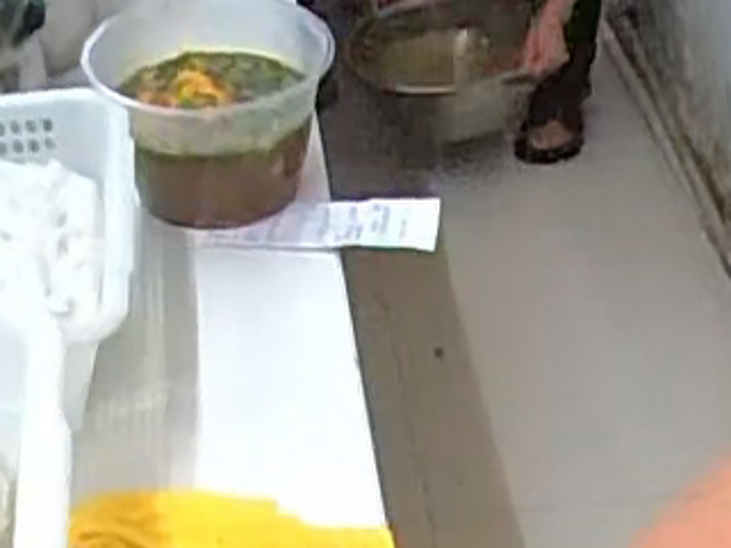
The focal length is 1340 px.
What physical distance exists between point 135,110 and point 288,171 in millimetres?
130

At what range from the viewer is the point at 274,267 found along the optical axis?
943 millimetres

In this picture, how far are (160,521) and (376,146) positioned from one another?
194.9 centimetres

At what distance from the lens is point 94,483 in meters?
0.765

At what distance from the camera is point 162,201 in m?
0.903

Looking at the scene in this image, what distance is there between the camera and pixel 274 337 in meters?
0.990

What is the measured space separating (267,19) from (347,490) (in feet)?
1.251

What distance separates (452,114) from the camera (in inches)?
100.47

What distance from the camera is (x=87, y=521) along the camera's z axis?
2.172 feet

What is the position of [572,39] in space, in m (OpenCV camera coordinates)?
(0.362, -0.412, 2.398)

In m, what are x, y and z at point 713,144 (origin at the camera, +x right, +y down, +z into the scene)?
(0.592, -0.221, 2.350)

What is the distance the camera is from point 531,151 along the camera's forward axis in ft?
8.703

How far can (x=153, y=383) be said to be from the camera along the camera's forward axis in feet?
2.611

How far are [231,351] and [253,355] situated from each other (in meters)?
0.018

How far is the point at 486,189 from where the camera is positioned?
264.7 centimetres

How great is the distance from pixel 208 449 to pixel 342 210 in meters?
0.248

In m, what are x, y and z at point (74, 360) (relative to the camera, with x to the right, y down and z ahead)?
(-0.143, 0.042, 0.644)
